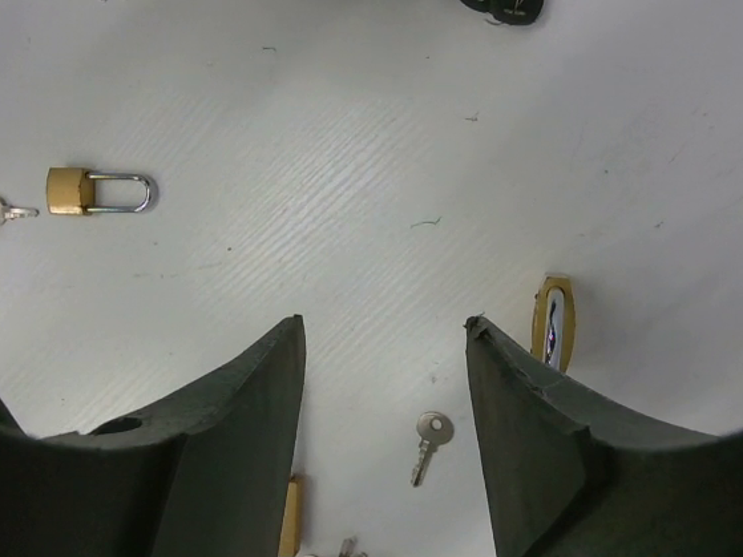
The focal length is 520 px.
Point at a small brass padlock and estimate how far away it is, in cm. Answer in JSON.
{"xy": [71, 186], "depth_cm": 32.1}
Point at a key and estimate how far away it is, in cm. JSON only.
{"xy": [435, 428], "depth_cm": 28.0}
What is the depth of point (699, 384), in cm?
24.5
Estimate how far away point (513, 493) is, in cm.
9.4
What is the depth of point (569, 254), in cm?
25.8
